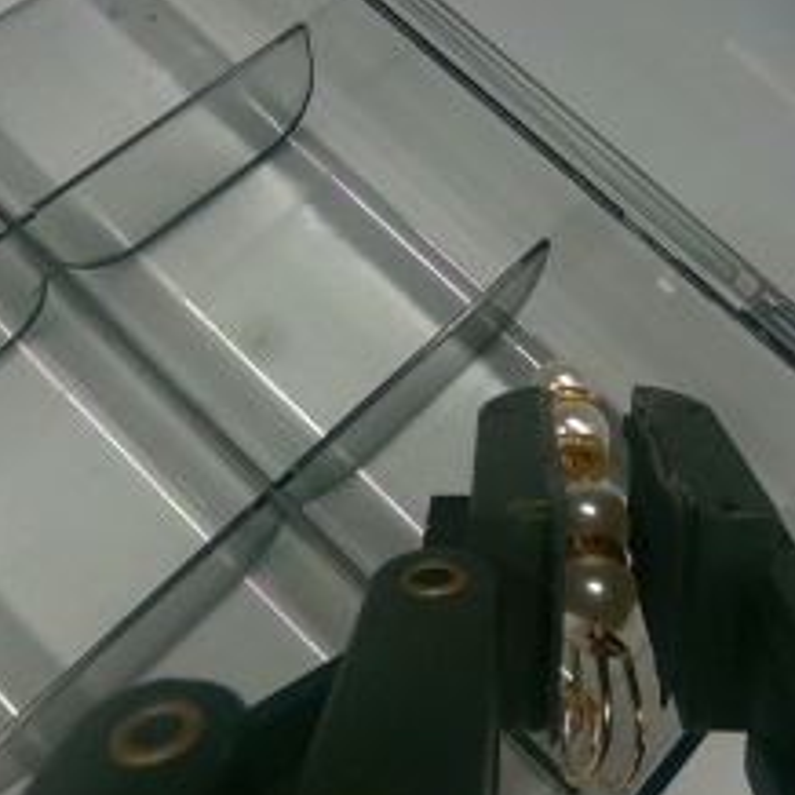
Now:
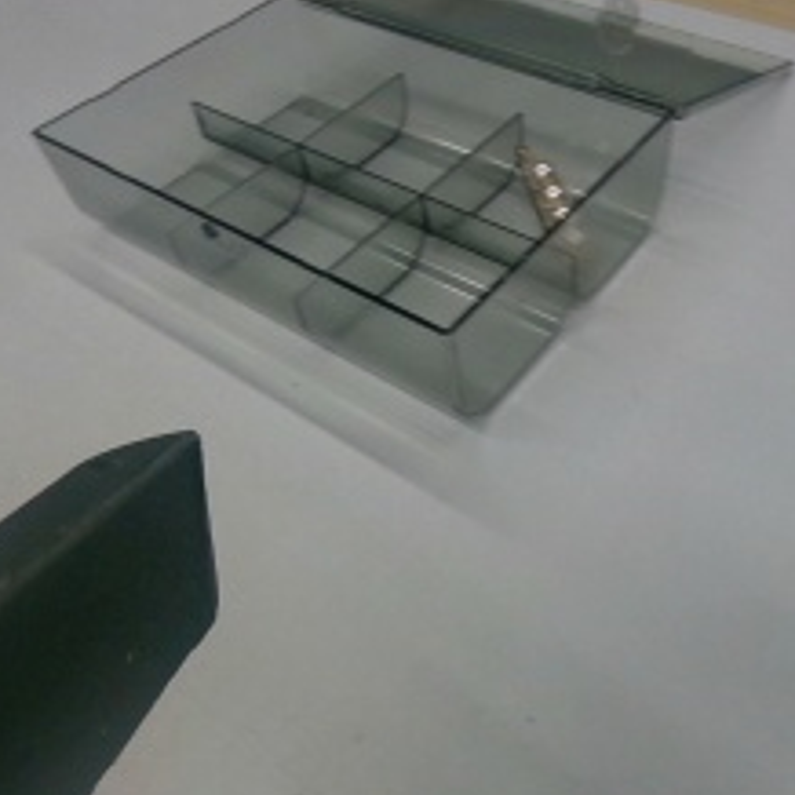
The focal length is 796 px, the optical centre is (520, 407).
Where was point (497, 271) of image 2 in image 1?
hidden
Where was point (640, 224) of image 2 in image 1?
hidden
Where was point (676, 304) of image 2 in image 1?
hidden
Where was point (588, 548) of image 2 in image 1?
out of view
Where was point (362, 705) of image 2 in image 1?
out of view
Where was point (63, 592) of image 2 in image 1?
on the gripper
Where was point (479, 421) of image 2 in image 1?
out of view
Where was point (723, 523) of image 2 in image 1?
out of view
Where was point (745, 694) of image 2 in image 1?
out of view
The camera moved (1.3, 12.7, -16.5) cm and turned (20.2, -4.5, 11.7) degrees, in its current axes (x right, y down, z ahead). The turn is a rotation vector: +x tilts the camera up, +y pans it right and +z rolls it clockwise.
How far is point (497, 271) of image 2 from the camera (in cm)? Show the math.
Same point in image 1: hidden, so can't triangulate
Estimated depth: about 27.3 cm
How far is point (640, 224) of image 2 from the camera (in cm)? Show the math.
Same point in image 1: hidden, so can't triangulate
Estimated depth: about 28.1 cm
